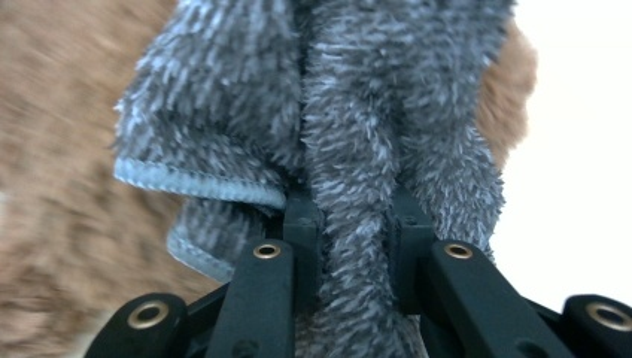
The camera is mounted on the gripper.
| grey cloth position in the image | (351, 134) |
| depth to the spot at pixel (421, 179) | 9.9 cm. |
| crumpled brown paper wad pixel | No crumpled brown paper wad in this image. |
